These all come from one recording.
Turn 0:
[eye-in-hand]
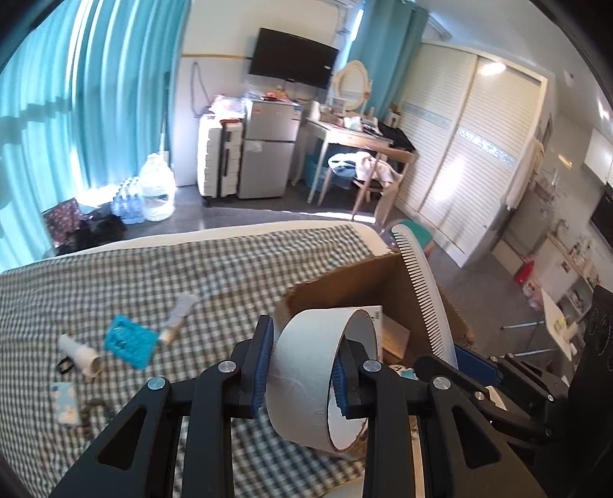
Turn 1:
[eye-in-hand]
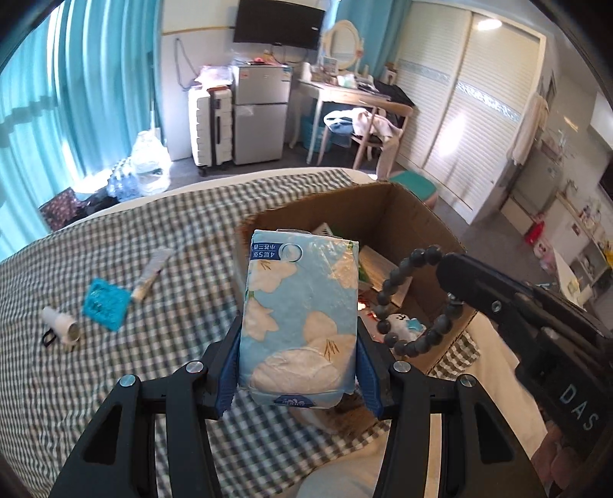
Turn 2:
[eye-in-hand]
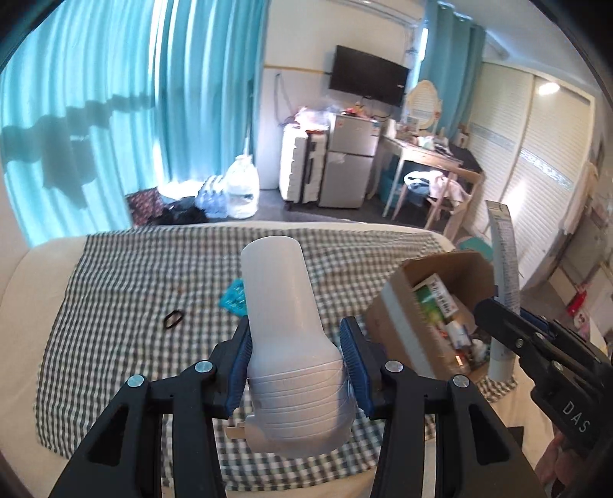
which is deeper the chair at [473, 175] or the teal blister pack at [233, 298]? the chair
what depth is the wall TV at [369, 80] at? 148.9 cm
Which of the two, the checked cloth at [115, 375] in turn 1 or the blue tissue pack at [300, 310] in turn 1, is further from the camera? the checked cloth
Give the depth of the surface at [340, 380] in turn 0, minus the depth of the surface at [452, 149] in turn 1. -155.9 cm
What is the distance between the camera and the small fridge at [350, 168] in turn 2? 173.6 cm
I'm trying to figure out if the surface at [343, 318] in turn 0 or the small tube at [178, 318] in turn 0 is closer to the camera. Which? the surface at [343, 318] in turn 0
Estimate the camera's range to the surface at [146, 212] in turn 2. 145.4 cm
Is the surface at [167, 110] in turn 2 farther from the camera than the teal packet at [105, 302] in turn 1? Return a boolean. true
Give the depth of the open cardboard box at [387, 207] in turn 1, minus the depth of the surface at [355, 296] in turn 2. -12.1 cm
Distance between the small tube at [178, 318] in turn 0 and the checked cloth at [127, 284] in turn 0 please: 14.5 cm
